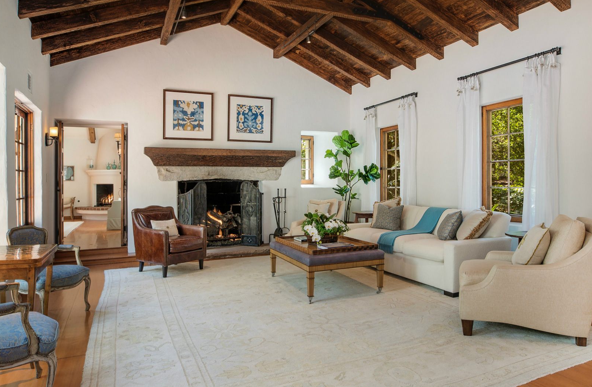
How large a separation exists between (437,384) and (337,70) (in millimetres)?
6252

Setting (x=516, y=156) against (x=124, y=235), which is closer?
(x=516, y=156)

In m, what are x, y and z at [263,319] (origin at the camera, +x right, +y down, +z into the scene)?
(-0.28, 1.09, 3.79)

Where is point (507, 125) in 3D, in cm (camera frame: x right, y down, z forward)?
(269, -88, 539)

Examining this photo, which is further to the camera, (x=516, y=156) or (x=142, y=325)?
(x=516, y=156)

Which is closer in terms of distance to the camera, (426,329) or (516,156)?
(426,329)

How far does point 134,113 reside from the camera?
6734mm

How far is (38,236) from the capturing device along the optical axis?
3.87 m

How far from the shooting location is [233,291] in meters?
4.72

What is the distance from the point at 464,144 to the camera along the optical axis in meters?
5.73

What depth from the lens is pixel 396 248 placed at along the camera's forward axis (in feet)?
17.2

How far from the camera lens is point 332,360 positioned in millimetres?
2951

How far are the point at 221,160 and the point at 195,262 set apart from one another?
1.75 m

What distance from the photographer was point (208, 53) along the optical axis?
7161 mm

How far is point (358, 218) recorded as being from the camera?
7.39m

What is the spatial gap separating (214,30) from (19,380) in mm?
6015

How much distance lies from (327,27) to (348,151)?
229 cm

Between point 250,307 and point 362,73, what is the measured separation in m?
5.21

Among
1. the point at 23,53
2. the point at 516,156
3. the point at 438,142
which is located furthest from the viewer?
the point at 438,142

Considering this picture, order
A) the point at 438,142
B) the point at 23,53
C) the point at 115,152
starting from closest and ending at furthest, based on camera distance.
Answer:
1. the point at 23,53
2. the point at 438,142
3. the point at 115,152

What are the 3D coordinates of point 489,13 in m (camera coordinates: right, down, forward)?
(2.28, -2.13, 4.92)

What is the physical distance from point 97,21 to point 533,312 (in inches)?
222

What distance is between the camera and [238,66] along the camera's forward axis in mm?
7387
